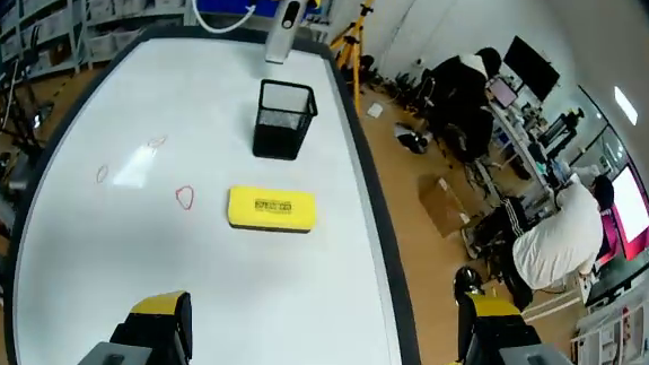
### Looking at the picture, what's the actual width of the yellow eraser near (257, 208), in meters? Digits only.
0.051

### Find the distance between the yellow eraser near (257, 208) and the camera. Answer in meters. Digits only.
0.281

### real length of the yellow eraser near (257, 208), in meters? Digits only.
0.109

